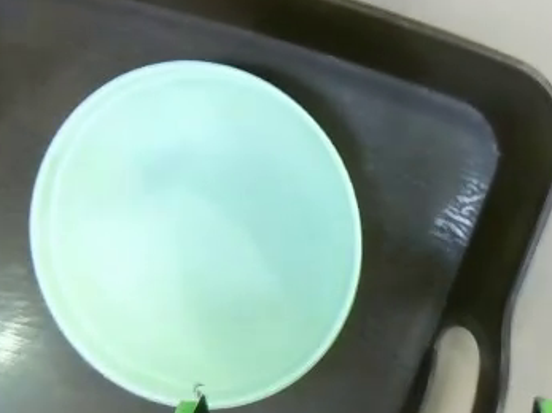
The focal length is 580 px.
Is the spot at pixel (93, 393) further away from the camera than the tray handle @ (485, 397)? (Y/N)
Y.
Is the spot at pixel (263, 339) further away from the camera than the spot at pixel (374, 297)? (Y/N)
N.
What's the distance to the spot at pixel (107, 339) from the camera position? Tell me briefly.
The distance between the lens and the spot at pixel (107, 339) is 7.9in.
